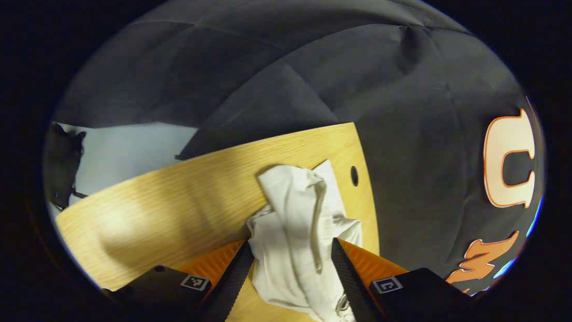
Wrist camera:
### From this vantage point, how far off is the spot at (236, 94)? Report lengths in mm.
Around 412 mm

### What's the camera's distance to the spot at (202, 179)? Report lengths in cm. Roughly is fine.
Around 14 cm

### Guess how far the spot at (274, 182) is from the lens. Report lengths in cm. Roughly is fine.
Around 19 cm

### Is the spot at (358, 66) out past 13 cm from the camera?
Yes

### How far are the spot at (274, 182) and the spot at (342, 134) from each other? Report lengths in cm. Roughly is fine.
Around 28 cm

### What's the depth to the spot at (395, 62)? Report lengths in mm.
Around 261 mm

